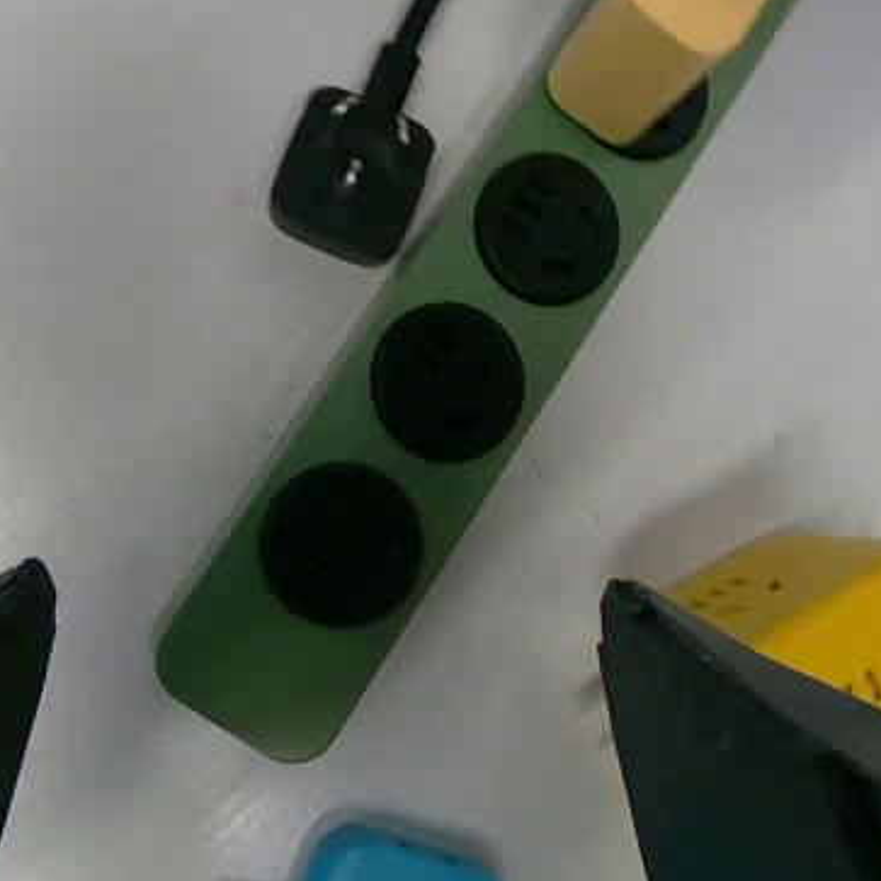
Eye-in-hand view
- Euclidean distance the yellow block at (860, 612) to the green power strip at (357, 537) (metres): 0.113
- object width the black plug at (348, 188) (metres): 0.033
